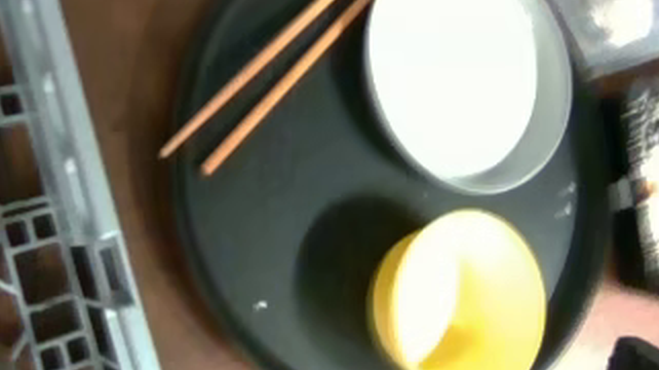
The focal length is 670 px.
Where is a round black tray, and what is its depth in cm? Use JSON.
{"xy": [292, 220], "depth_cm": 42.9}
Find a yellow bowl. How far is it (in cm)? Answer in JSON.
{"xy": [456, 297], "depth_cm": 47.0}
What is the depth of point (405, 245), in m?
0.42
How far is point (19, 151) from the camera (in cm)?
35.9
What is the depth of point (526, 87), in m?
0.53
